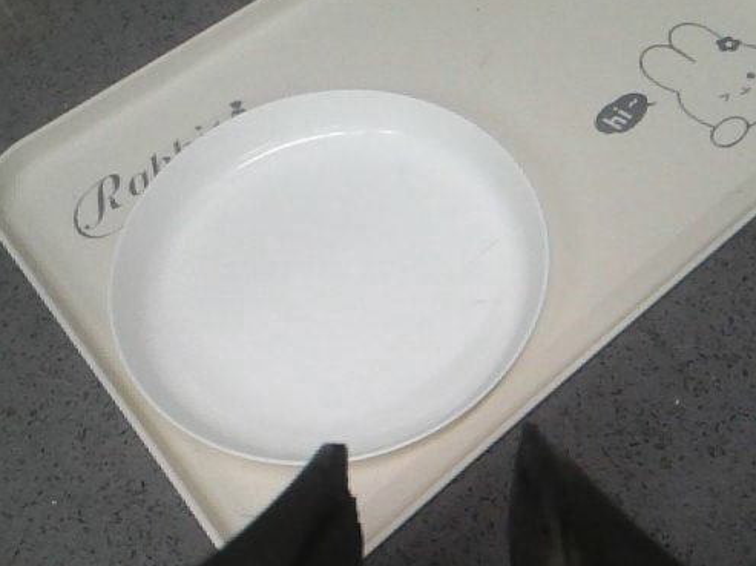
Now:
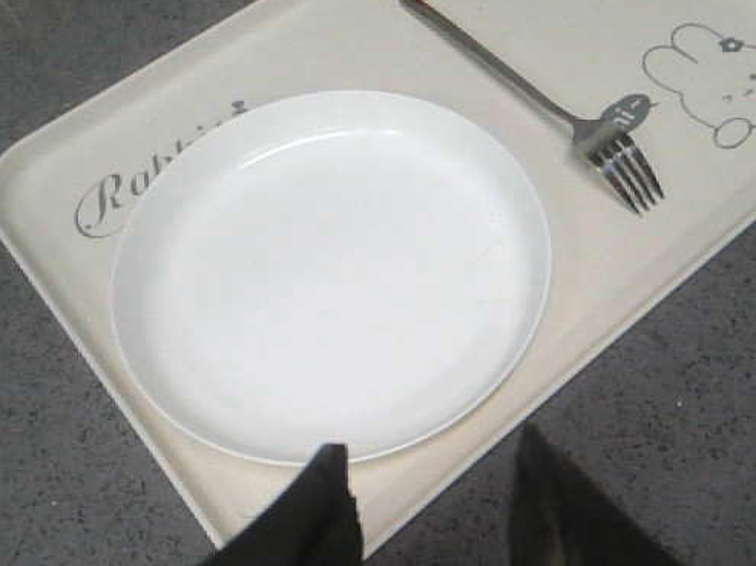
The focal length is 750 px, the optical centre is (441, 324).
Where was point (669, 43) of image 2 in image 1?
[666, 42]
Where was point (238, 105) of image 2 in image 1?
[236, 105]
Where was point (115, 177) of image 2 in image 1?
[114, 177]
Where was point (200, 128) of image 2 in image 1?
[198, 128]
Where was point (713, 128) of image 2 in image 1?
[711, 126]
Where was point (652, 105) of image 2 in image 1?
[649, 104]
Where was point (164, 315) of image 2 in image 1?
[163, 315]
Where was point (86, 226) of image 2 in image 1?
[85, 226]
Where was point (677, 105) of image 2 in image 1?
[674, 104]
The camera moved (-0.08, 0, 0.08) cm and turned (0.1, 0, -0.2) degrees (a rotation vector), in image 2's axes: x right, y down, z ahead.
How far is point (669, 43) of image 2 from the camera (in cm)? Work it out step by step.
Match in image 1: (666, 42)
Lens distortion: small
With the camera's turn undone = (666, 42) rotated by (-0.1, 0, 0.2) degrees = (667, 44)
Parallax in x = 667 - 669 = -2 px, too small to triangulate
Depth by eye ≈ 38.8 cm
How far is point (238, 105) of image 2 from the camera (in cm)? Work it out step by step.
Match in image 1: (236, 105)
Lens distortion: small
With the camera's turn undone = (236, 105) rotated by (-0.1, 0, 0.2) degrees = (237, 106)
Parallax in x = 237 - 238 = -1 px, too small to triangulate
Depth by eye ≈ 38.8 cm
